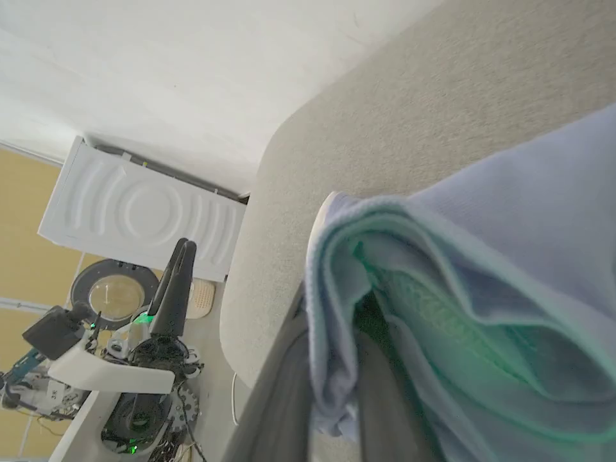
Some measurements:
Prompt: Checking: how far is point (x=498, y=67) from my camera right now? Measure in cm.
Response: Point (x=498, y=67) sits 21.0cm from the camera.

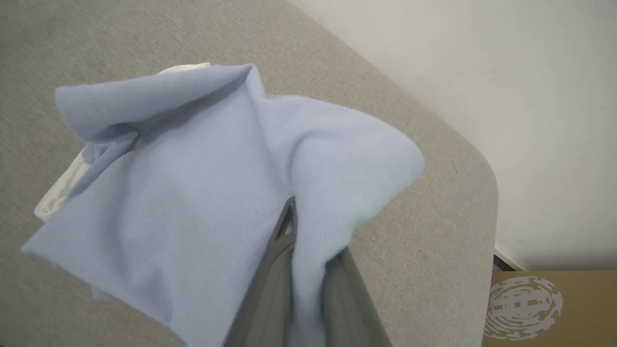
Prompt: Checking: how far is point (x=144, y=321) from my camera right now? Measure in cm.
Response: Point (x=144, y=321) sits 17.7cm from the camera.

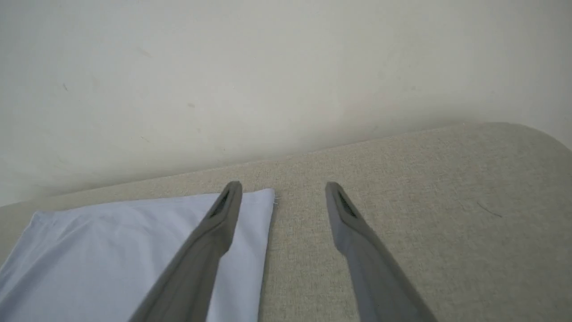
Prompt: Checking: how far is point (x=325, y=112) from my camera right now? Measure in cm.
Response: Point (x=325, y=112) sits 32.4cm from the camera.

